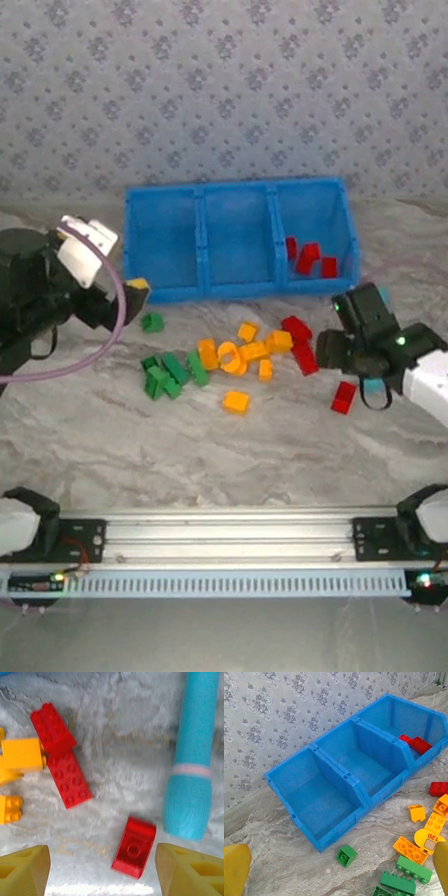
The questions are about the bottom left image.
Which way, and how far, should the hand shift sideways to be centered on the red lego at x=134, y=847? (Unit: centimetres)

right 3.4 centimetres

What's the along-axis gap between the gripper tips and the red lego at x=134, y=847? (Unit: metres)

0.074 metres

